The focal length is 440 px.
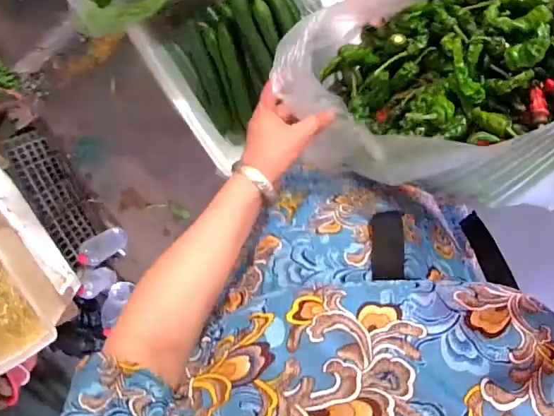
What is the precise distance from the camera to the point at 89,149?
1314 mm

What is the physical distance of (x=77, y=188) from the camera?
4.282 feet

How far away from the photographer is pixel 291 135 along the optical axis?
17.62 inches

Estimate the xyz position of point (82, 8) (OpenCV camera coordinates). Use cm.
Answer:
(-35.9, -33.3, 65.9)

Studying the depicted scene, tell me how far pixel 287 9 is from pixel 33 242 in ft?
2.633

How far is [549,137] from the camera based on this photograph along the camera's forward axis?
0.807 feet

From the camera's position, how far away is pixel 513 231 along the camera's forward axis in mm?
1130

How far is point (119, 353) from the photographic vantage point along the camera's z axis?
1.148 feet

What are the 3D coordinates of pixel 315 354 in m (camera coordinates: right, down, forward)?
(0.019, 0.079, 0.222)

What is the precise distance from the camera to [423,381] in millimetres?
198

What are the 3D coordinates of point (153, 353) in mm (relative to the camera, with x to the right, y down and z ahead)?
(-109, 129, 355)

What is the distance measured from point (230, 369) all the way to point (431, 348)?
10.9 centimetres

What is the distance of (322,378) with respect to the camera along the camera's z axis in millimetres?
208

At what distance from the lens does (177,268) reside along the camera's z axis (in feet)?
1.309
